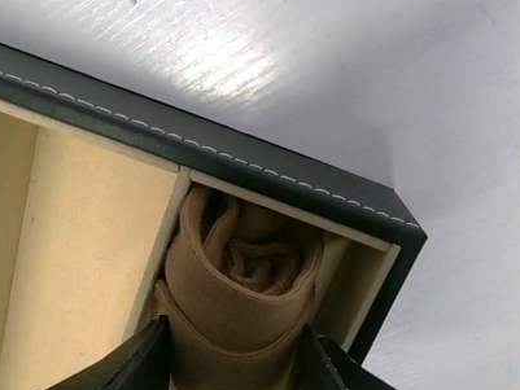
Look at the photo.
From the box at [71, 169], the jaws are off to the right as seen in the photo.
direction to move the box at [71, 169] to reach the tan sock at [236, 294], left or right: right
the on-screen vertical direction for getting the tan sock at [236, 294] to the box at [71, 169] is up
